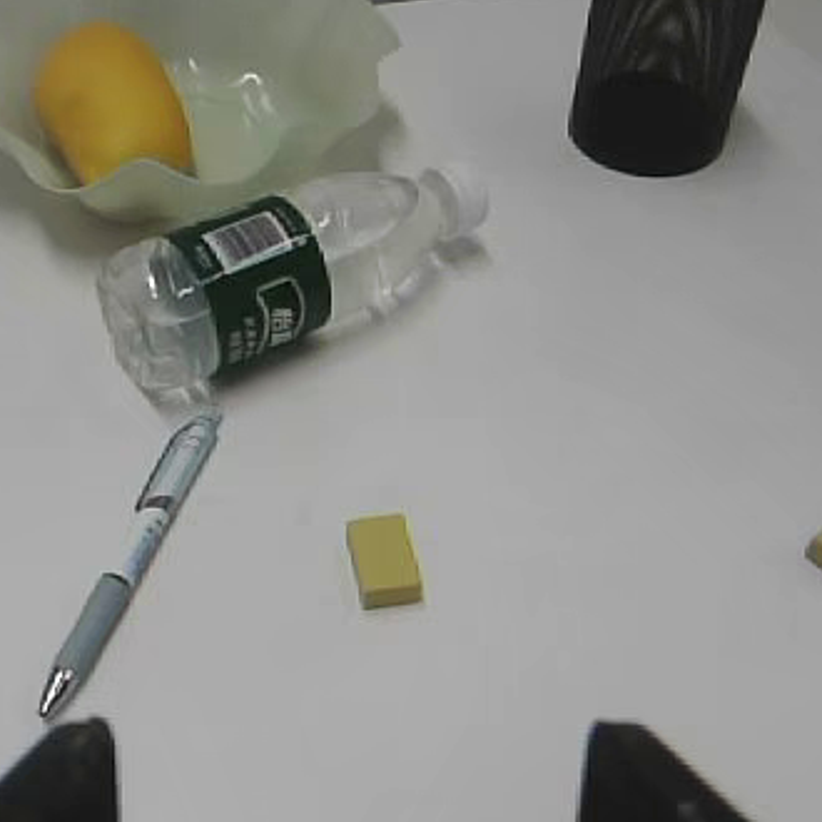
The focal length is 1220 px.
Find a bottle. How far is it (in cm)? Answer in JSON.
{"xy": [232, 287], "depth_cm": 46.8}
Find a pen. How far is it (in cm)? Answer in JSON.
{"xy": [188, 449], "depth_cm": 47.1}
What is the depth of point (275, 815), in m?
0.38
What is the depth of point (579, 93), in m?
0.60
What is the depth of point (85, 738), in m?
0.11
